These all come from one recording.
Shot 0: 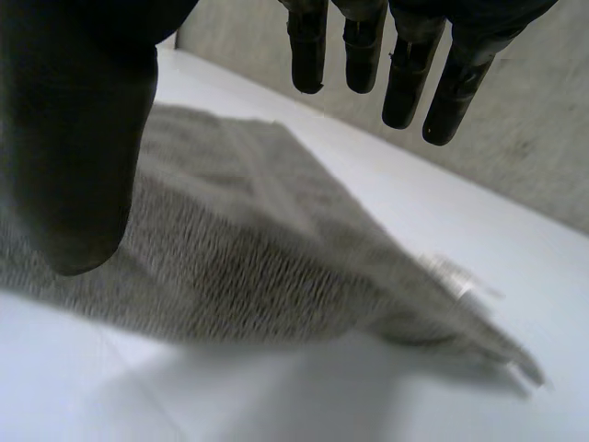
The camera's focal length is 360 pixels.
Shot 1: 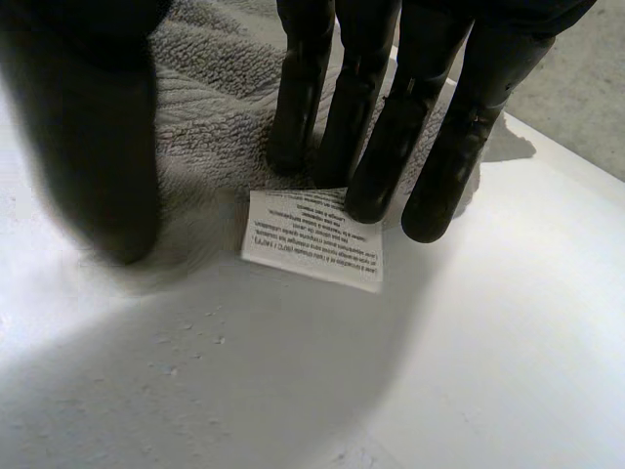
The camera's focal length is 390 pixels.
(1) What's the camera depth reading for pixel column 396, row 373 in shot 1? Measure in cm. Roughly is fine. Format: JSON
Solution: {"estimate_cm": 12}
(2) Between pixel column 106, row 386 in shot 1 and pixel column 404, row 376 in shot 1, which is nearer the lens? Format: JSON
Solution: {"estimate": "pixel column 106, row 386 in shot 1"}
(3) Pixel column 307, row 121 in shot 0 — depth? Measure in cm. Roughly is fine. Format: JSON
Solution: {"estimate_cm": 62}
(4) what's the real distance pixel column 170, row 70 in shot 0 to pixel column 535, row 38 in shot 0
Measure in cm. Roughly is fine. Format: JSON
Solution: {"estimate_cm": 61}
